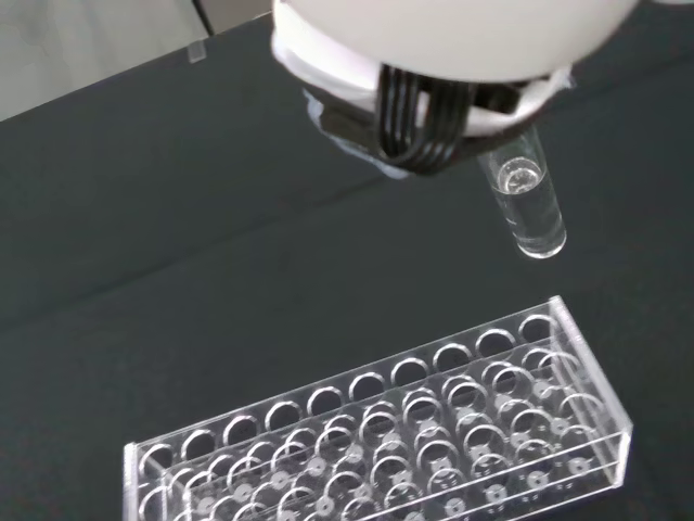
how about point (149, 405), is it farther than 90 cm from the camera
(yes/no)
no

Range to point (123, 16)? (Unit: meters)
Depth: 1.510 m.

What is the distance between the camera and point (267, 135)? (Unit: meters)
Roughly 0.629 m from the viewpoint.

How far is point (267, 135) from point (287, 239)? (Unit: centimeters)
Close to 14.0 cm.

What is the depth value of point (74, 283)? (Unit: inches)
22.3 in.

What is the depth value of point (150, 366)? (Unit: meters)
That's 0.491 m.

